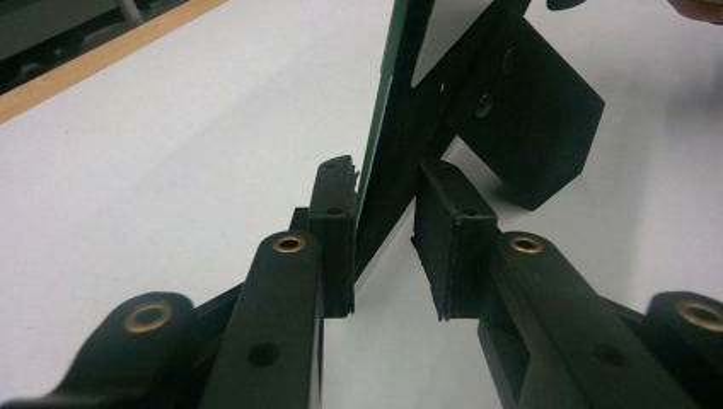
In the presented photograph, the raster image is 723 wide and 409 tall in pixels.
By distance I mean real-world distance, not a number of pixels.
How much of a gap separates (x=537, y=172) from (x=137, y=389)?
0.615ft

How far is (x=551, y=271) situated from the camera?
0.225 feet

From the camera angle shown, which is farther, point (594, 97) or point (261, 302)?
point (594, 97)

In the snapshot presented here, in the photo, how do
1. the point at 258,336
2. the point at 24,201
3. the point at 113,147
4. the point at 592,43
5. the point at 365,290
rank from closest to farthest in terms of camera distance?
the point at 258,336
the point at 365,290
the point at 24,201
the point at 113,147
the point at 592,43

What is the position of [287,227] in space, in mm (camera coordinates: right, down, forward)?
(-42, 13, 208)

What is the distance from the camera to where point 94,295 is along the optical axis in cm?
18.4

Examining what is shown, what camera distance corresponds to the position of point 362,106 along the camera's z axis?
10.78 inches

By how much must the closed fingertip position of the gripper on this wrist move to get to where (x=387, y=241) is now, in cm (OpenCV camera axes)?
(0.9, 2.4, 8.8)

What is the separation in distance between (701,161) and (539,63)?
14.6cm

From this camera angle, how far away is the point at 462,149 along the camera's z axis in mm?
239

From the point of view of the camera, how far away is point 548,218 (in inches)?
7.88

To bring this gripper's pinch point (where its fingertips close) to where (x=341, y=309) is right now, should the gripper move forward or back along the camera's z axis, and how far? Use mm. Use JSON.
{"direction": "back", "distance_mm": 20}

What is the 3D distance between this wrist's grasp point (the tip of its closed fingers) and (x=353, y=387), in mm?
91

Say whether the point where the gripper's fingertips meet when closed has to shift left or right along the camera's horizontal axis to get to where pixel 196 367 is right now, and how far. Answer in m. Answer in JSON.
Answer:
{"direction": "left", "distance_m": 0.032}

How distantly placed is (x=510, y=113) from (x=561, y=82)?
0.100ft

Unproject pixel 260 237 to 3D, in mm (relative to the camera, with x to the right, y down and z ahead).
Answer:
(-55, 18, 202)

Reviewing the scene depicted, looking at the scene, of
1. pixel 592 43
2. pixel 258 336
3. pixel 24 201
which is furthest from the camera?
pixel 592 43

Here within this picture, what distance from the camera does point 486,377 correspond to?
150mm

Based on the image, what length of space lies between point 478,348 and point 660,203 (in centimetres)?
13.8

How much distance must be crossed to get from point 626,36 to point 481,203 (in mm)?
346

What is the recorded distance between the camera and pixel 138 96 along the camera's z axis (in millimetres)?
299

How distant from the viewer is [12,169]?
24.9cm

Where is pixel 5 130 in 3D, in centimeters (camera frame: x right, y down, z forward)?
(-26.8, -5.6, 27.7)

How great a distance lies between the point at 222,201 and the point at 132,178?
6.9 cm

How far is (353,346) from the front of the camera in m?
0.16

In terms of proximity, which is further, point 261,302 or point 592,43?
point 592,43

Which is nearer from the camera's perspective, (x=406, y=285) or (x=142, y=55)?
(x=406, y=285)
